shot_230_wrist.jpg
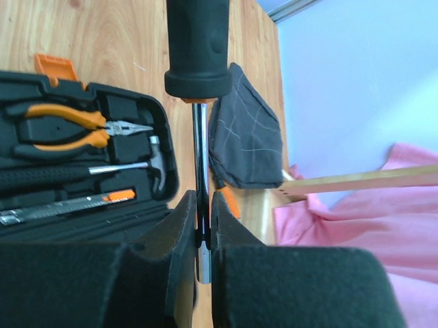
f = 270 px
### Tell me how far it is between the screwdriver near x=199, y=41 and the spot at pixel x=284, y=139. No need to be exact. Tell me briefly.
Estimated: 704mm.

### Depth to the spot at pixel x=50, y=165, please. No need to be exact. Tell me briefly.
Roughly 256mm.

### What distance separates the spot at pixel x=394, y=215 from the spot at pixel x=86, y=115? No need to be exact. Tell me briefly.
roughly 523mm

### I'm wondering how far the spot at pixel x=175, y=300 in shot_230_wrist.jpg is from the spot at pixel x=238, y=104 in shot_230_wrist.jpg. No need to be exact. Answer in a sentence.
That's roughly 501mm.

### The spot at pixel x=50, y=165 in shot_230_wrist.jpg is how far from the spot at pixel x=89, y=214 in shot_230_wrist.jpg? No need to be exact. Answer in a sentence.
It comes to 60mm.

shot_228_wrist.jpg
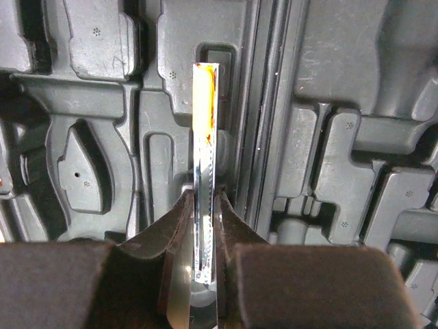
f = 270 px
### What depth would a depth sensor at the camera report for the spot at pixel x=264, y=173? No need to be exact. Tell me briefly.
Looks like 133mm.

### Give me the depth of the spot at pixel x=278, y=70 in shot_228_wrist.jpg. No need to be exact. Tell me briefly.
Depth: 114mm.

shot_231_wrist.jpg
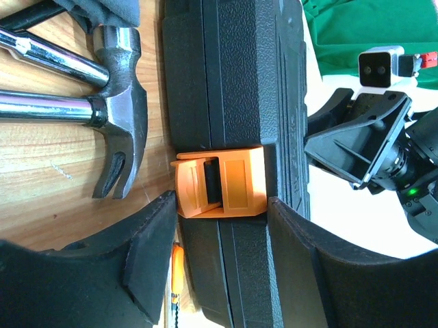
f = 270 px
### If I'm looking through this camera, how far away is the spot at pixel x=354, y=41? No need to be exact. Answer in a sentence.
It's 471mm away.

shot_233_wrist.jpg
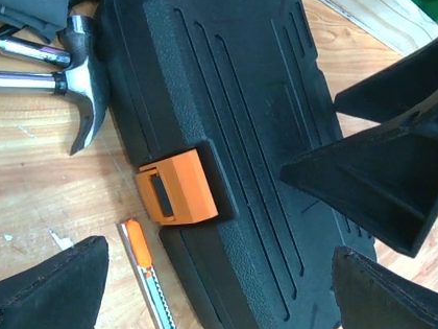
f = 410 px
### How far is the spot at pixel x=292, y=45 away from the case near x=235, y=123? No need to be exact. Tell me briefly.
Looks like 82mm.

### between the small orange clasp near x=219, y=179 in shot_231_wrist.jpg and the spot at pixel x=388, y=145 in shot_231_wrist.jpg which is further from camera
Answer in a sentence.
The spot at pixel x=388, y=145 in shot_231_wrist.jpg is the farther one.

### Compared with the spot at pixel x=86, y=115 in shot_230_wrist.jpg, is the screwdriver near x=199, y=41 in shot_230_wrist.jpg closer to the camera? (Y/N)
Y

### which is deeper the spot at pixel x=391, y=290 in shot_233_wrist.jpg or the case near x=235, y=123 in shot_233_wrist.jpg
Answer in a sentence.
That would be the case near x=235, y=123 in shot_233_wrist.jpg.

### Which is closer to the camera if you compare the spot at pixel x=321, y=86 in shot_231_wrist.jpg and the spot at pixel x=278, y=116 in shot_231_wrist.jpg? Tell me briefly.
the spot at pixel x=278, y=116 in shot_231_wrist.jpg

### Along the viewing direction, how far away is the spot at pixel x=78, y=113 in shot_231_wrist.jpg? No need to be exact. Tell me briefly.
Close to 98mm.

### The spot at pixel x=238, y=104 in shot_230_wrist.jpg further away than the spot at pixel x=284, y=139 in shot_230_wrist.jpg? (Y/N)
N

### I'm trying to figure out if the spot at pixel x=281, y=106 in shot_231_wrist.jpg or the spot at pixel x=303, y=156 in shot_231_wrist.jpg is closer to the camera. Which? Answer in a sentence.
That would be the spot at pixel x=281, y=106 in shot_231_wrist.jpg.

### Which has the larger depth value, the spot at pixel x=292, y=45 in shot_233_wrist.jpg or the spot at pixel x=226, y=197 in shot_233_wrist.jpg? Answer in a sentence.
The spot at pixel x=292, y=45 in shot_233_wrist.jpg is further away.

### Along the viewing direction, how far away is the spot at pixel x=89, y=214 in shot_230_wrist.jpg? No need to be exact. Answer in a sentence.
The spot at pixel x=89, y=214 in shot_230_wrist.jpg sits about 269mm away.

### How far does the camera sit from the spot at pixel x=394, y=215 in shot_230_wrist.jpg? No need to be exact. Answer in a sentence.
I'd say 479mm.

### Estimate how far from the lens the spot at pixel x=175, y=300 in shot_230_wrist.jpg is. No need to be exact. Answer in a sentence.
I'd estimate 60mm.

